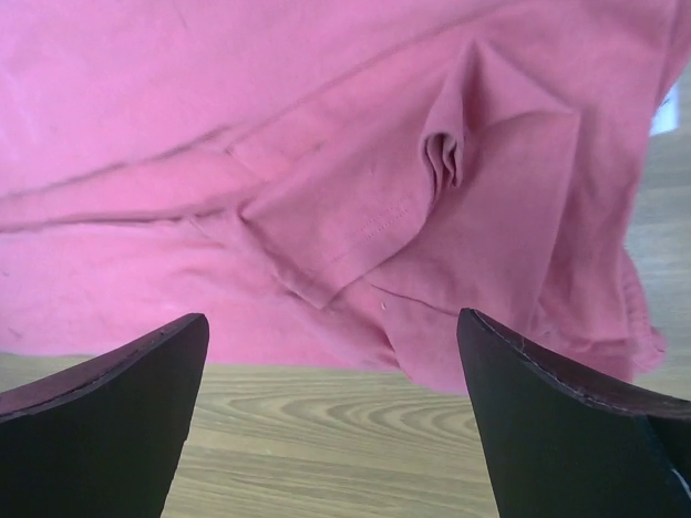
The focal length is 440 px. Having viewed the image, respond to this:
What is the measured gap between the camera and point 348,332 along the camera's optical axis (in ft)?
0.87

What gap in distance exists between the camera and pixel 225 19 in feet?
0.75

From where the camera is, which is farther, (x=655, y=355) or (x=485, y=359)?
(x=655, y=355)

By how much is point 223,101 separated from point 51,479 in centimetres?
21.5

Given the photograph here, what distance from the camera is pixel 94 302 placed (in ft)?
1.12

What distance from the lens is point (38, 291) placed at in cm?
36.4

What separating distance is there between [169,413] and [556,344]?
187 mm

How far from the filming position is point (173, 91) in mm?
255

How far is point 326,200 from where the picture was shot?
24.2 centimetres

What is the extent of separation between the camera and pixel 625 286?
0.20 meters

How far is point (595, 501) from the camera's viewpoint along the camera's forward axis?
2.69 inches

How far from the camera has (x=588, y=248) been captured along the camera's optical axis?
202mm

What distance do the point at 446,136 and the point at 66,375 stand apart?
0.17 m

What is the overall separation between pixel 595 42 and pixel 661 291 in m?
0.11

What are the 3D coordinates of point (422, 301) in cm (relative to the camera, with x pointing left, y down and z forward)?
(-4.2, 2.4, 24.1)

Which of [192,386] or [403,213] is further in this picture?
[403,213]

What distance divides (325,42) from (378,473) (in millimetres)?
266

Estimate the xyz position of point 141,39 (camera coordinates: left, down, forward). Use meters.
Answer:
(0.118, -0.127, 0.251)

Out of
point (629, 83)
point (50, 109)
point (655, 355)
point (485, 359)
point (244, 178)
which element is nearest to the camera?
point (485, 359)

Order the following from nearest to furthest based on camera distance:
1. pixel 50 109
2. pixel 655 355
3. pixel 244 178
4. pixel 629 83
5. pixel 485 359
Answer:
1. pixel 485 359
2. pixel 629 83
3. pixel 655 355
4. pixel 244 178
5. pixel 50 109

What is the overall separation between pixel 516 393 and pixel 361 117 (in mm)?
162

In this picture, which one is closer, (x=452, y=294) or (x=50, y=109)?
(x=452, y=294)

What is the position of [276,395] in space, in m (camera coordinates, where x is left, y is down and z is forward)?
(0.048, 0.096, 0.305)
